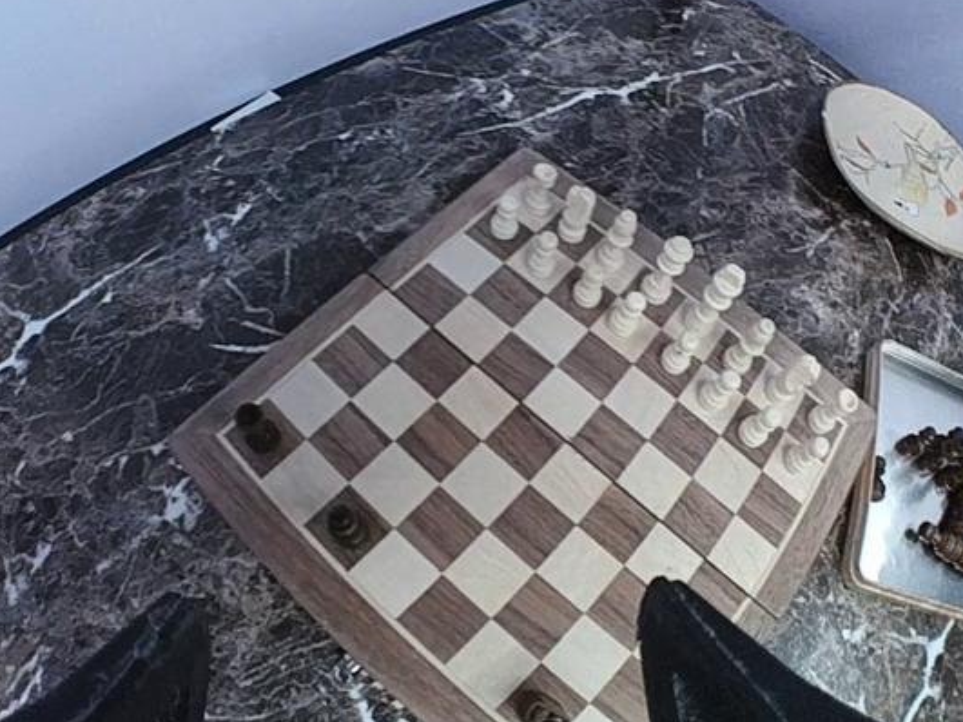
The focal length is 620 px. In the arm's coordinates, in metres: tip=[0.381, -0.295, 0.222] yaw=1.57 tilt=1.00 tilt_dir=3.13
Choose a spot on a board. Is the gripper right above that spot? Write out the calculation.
Board: pixel (528, 470)
Spot straight below the gripper: (415, 647)
Offset right in the picture ≈ 0.054 m
Offset up in the picture ≈ 0.082 m
Picture right, in the arm's axes = (cos(yaw), sin(yaw)) = (cos(1.57), sin(1.57)) = (0.001, 1.000)
Picture up, in the arm's axes = (-sin(yaw), cos(yaw)) = (-1.000, 0.001)
Move = offset right * picture right + offset up * picture up = 0.054 * (0.001, 1.000) + 0.082 * (-1.000, 0.001) = (-0.082, 0.054) m
New position = tip + move = (0.381, -0.295) + (-0.082, 0.054) = (0.299, -0.241) m
Distance to move = sqrt((-0.082)^2 + 0.054^2) = 0.098 m
Lined up (within 0.02 m)? 0.098 >= 0.02, so no
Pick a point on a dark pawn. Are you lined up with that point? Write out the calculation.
Dark pawn: pixel (258, 430)
Spot straight below the gripper: (415, 647)
Offset right in the picture ≈ -0.072 m
Offset up in the picture ≈ 0.095 m
Picture right, in the arm's axes = (cos(yaw), sin(yaw)) = (cos(1.57), sin(1.57)) = (0.001, 1.000)
Picture up, in the arm's axes = (-sin(yaw), cos(yaw)) = (-1.000, 0.001)
Move = offset right * picture right + offset up * picture up = -0.072 * (0.001, 1.000) + 0.095 * (-1.000, 0.001) = (-0.095, -0.072) m
New position = tip + move = (0.381, -0.295) + (-0.095, -0.072) = (0.286, -0.367) m
Distance to move = sqrt((-0.095)^2 + (-0.072)^2) = 0.119 m
Lined up (within 0.02 m)? 0.119 >= 0.02, so no
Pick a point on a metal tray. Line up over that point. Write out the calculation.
Metal tray: pixel (911, 392)
Spot straight below the gripper: (415, 647)
Offset right in the picture ≈ 0.337 m
Offset up in the picture ≈ 0.116 m
Picture right, in the arm's axes = (cos(yaw), sin(yaw)) = (cos(1.57), sin(1.57)) = (0.001, 1.000)
Picture up, in the arm's axes = (-sin(yaw), cos(yaw)) = (-1.000, 0.001)
Move = offset right * picture right + offset up * picture up = 0.337 * (0.001, 1.000) + 0.116 * (-1.000, 0.001) = (-0.116, 0.337) m
New position = tip + move = (0.381, -0.295) + (-0.116, 0.337) = (0.265, 0.042) m
Distance to move = sqrt((-0.116)^2 + 0.337^2) = 0.356 m
Lined up before moving (within 0.02 m)? 0.356 >= 0.02, so no
